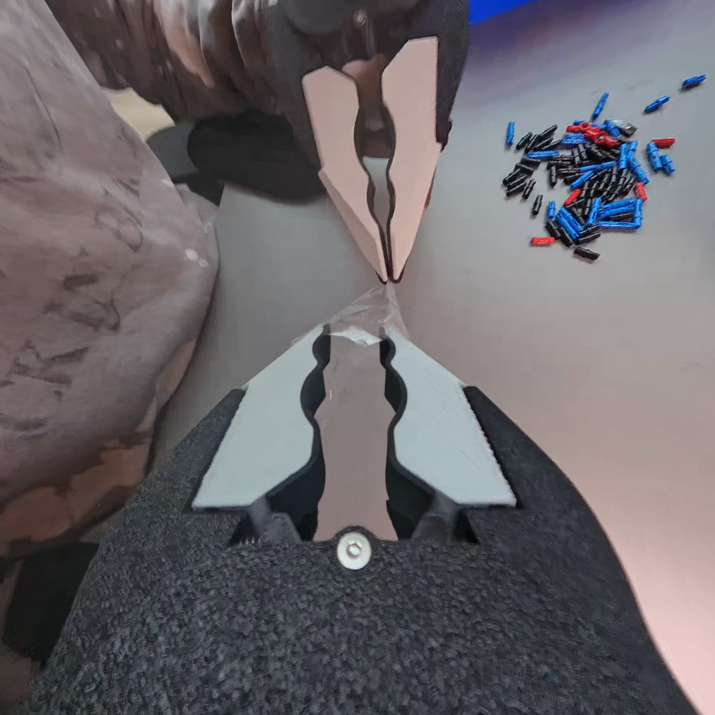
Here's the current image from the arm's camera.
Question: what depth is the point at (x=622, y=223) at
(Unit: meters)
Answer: 0.224 meters

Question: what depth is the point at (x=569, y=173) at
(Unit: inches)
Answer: 9.5 inches

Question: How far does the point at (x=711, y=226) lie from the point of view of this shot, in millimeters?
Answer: 217 millimeters

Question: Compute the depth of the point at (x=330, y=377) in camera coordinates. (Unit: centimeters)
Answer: 23.8 centimeters

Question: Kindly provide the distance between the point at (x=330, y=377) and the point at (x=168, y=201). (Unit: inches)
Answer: 7.9 inches

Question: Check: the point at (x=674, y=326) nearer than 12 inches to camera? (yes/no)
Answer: Yes

